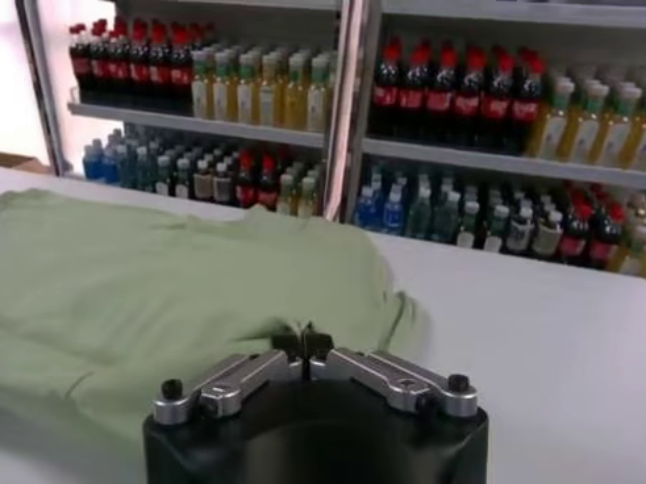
Say whether the shirt at pixel <116, 291> sits closer to the lens than the surface at <591, 253> does.
A. No B. Yes
Answer: B
Which object, the surface at <616, 124> or the surface at <230, 147>, has more distance to the camera?
A. the surface at <616, 124> B. the surface at <230, 147>
Answer: B
The surface at <365, 124>: how much farther than the surface at <446, 254>?
A. 0.6 meters B. 1.1 meters C. 2.0 meters
Answer: A
How far back from the lens is the surface at <128, 101>?
A. 1.4 meters B. 4.5 meters C. 8.1 meters D. 2.5 meters
Answer: A
Find the distance between the shirt at pixel <116, 291> and the surface at <365, 124>.
A. 0.9 meters B. 0.6 meters
Answer: A
What distance is the surface at <194, 150> from the camera at?
A. 1.5 meters B. 4.3 meters C. 2.5 meters
Answer: A
dist the surface at <446, 254> to the surface at <230, 147>?
A. 0.7 meters B. 2.0 meters C. 1.2 meters
Answer: C
